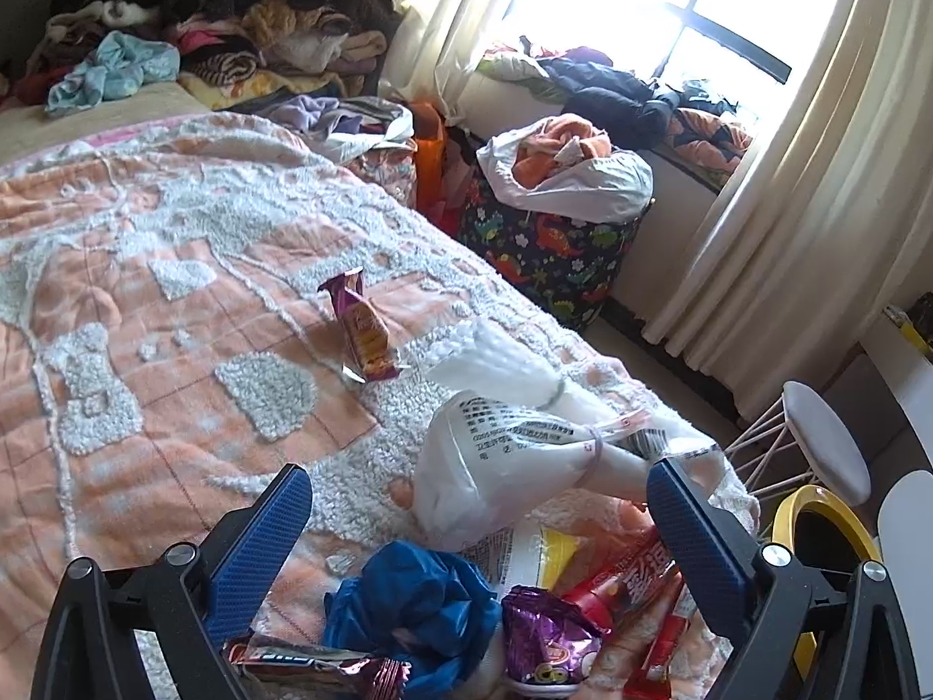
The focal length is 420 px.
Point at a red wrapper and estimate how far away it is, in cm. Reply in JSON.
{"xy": [617, 592], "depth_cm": 16.4}
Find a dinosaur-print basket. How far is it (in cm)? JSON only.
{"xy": [558, 261], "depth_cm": 106.7}
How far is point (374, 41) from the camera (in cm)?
124.2
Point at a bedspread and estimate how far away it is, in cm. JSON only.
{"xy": [140, 346], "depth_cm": 17.8}
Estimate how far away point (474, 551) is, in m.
0.16
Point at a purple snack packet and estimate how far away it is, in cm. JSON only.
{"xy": [554, 646], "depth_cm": 12.5}
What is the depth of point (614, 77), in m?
1.17
